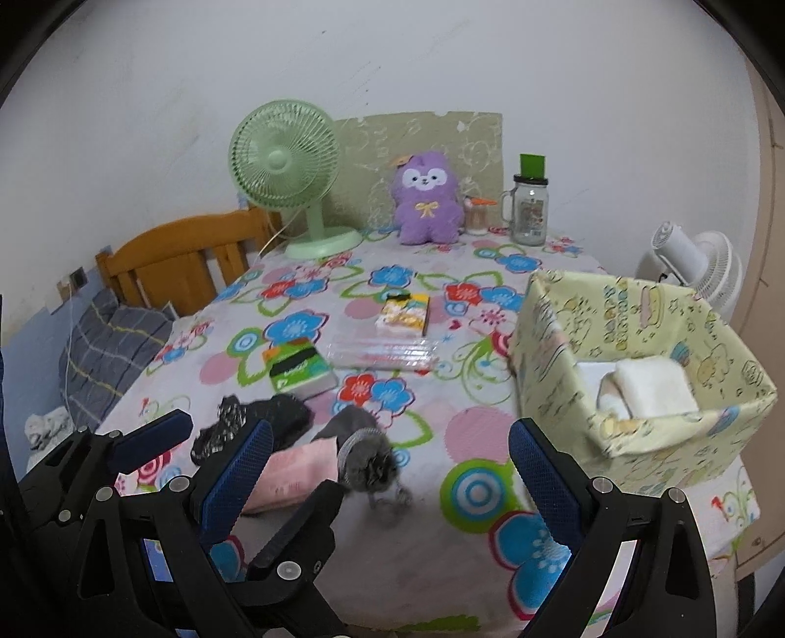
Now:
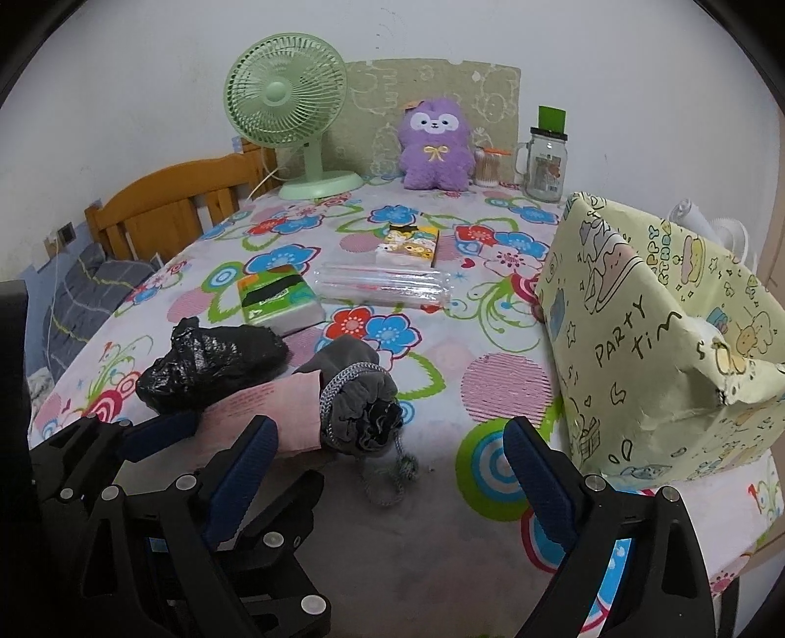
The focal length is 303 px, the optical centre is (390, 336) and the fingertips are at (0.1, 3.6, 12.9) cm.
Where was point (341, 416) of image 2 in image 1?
[353, 468]
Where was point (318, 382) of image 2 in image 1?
[335, 445]
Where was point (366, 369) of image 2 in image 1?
[368, 433]
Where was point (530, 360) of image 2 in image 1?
[502, 411]
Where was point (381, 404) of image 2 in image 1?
[380, 457]
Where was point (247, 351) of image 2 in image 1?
[279, 419]
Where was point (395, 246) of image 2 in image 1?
[392, 316]
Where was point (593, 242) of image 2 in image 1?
[540, 325]
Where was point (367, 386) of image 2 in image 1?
[369, 446]
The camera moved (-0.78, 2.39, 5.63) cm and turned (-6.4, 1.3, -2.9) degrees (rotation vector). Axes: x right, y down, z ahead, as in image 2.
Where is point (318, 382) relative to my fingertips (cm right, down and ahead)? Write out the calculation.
In image 1: (335, 445)
Lens distortion: too large to triangulate
Estimated depth: about 13.0 cm
Right of the camera = (x - centre x) * depth / focal length = (318 - 390) * 13.0 / 303 = -3.1 cm
Down from the camera = (y - centre y) * depth / focal length = (382 - 336) * 13.0 / 303 = 2.0 cm
Offset = (right, down, depth) - fingertips = (-3.1, 2.0, 13.0) - (0.1, 3.6, 12.9) = (-3.2, -1.6, 0.1) cm
Between the fingers? maybe
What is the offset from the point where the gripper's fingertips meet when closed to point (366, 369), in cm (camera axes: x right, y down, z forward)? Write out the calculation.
In image 1: (368, 433)
Lens distortion: too large to triangulate
Estimated depth: about 13.0 cm
Right of the camera = (x - centre x) * depth / focal length = (366 - 390) * 13.0 / 303 = -1.0 cm
Down from the camera = (y - centre y) * depth / focal length = (369 - 336) * 13.0 / 303 = 1.4 cm
Offset = (right, down, depth) - fingertips = (-1.0, 1.4, 13.0) - (0.1, 3.6, 12.9) = (-1.1, -2.2, 0.1) cm
Between the fingers? no
